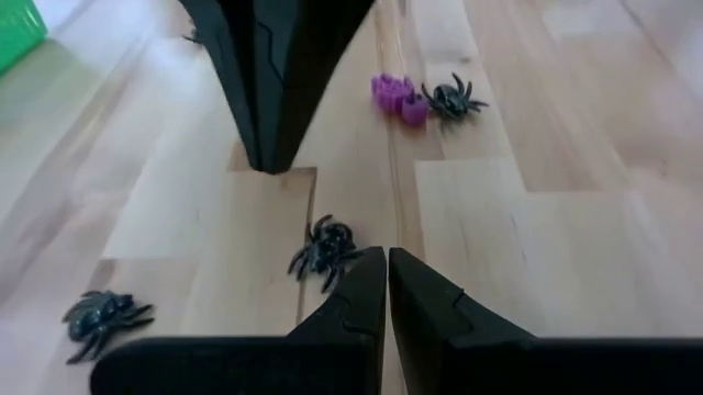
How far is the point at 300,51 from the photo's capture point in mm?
110

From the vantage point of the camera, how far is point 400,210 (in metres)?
0.144

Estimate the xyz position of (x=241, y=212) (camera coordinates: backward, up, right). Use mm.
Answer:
(-151, -5, -48)

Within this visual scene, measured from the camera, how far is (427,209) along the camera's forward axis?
0.143m

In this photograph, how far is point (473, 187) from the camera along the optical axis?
14.7 cm

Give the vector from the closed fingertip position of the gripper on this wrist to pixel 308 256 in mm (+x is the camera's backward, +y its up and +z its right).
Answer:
(-26, -2, -28)

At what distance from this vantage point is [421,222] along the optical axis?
13.9 cm

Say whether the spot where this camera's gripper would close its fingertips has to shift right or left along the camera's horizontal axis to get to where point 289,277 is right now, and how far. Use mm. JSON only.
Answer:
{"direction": "left", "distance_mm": 34}

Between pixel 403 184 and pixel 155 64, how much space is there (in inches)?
7.34

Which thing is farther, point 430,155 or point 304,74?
point 430,155

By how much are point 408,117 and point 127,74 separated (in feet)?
0.601

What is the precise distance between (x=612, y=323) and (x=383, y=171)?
9.7 cm

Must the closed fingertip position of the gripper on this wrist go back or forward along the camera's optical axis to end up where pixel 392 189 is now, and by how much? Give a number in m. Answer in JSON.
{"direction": "forward", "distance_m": 0.040}

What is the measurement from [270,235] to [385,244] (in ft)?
0.150

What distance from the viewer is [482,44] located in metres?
0.205

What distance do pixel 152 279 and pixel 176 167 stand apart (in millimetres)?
59

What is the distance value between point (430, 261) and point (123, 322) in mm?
111

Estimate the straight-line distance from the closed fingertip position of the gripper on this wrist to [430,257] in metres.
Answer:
0.027

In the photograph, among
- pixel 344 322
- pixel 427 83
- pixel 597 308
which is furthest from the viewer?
pixel 427 83

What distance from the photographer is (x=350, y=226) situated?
0.463 ft

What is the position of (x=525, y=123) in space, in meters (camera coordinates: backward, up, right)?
(-0.165, 0.036, 0.080)

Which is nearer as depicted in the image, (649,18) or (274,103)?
(274,103)

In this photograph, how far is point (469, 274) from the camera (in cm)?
12.5

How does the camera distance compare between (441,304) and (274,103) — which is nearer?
(441,304)

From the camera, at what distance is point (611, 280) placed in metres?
0.119

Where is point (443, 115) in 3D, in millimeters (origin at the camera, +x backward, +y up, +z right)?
(-173, 41, 43)

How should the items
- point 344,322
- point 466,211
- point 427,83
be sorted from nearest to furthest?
point 344,322 < point 466,211 < point 427,83
